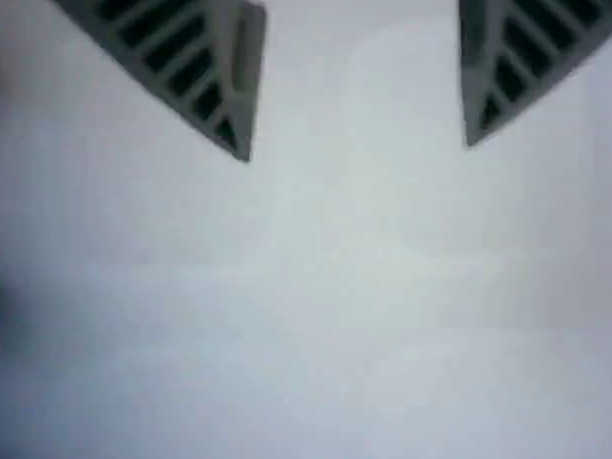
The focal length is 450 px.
[request] Estimate how far from the lens point [84, 319] is. Use inches. Reply in plain English.
[reply] The camera is separated from point [84, 319] by 8.0 inches.
[request] the depth at point [419, 268]? Use inches. Reply in plain English.
[reply] By my estimate, point [419, 268] is 8.3 inches from the camera.
[request] How far is point [591, 149] from where the picture was taken? Use inches. Reply in plain English.
[reply] Point [591, 149] lies at roughly 8.3 inches from the camera.
[request] point [606, 335] further than 6 inches from cam
Reply YES or NO.
[reply] YES
[request] is the camera less than 10 inches away from point [438, 388]
Reply YES or NO.
[reply] YES
[request] how far away is point [573, 373] from the camera in this shot
Use inches. Reply in plain English.
[reply] The depth of point [573, 373] is 8.5 inches.
[request] Calculate the distance from point [591, 149] to point [233, 380]. Use inches. Reply in plain English.
[reply] The Euclidean distance from point [591, 149] to point [233, 380] measures 7.7 inches.
[request] Distance of point [233, 380] from the lens? Use inches. Reply in plain English.
[reply] The distance from the camera to point [233, 380] comes out to 8.2 inches.
